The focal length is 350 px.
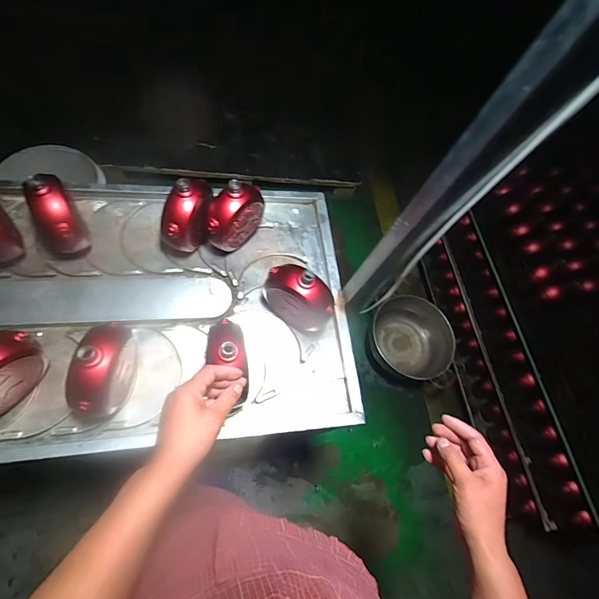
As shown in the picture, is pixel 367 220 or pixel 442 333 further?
pixel 367 220

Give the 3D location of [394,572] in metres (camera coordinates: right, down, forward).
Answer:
(0.321, 0.917, 1.188)

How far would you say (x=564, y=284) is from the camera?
3.607 ft

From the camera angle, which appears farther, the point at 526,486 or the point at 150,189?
the point at 526,486

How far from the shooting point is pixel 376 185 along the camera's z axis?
66.27 inches

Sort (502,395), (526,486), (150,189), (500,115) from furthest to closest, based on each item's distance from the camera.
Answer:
(502,395)
(526,486)
(150,189)
(500,115)

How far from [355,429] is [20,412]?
3.499ft

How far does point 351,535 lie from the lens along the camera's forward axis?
1.225 m

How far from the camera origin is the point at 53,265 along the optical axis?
2.219ft

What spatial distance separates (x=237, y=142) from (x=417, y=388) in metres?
1.328

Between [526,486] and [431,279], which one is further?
[431,279]

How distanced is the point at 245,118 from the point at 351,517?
165.3 centimetres

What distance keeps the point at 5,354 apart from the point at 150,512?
36.2 centimetres

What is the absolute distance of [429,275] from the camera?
5.151ft

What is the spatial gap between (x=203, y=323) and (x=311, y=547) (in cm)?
41.3

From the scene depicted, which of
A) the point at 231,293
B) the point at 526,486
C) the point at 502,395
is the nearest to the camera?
the point at 231,293

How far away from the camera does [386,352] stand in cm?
137.0

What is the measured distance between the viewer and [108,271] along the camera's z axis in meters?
0.692

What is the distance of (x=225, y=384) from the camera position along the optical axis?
0.446 metres

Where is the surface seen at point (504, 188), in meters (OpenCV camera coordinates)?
(0.701, -0.381, 1.205)

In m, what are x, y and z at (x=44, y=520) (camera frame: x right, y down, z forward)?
(-0.769, 0.664, 1.067)

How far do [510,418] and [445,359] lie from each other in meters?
0.284

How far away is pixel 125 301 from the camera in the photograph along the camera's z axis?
665 millimetres
